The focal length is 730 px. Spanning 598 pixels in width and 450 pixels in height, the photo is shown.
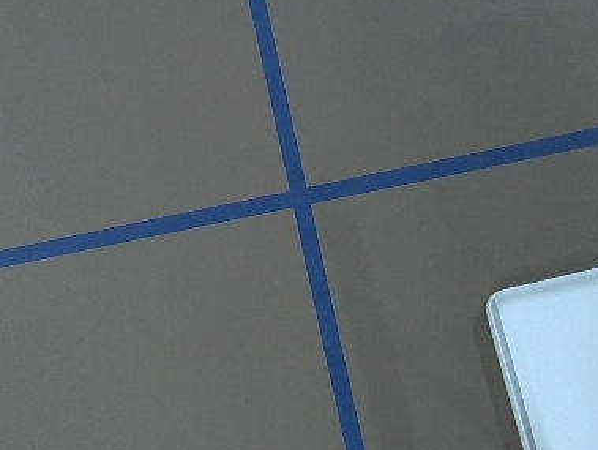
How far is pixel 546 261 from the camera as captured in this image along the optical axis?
41.8 cm

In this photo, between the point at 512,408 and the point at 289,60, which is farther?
the point at 289,60

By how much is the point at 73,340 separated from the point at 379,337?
0.171m

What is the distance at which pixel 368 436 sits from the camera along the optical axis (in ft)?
1.308

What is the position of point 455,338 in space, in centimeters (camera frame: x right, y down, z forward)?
(8.6, 6.3, 40.9)

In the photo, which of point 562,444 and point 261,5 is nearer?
point 562,444

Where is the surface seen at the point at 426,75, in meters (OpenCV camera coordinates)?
(0.074, -0.088, 0.437)

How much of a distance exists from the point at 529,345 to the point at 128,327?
221 millimetres

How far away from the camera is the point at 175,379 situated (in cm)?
40.1

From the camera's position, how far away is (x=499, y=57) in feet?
1.441

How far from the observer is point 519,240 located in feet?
1.377

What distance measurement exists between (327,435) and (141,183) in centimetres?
17.6

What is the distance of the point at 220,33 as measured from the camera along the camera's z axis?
43.8 centimetres

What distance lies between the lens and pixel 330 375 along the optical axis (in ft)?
1.325

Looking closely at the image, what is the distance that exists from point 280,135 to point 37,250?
0.155 metres

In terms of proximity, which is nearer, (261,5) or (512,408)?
(512,408)

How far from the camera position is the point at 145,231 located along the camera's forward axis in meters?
0.416

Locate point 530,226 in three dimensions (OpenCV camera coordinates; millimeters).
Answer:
(130, 1, 421)

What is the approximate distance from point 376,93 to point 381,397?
0.173m

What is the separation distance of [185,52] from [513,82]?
0.634ft

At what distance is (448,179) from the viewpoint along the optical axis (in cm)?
42.5
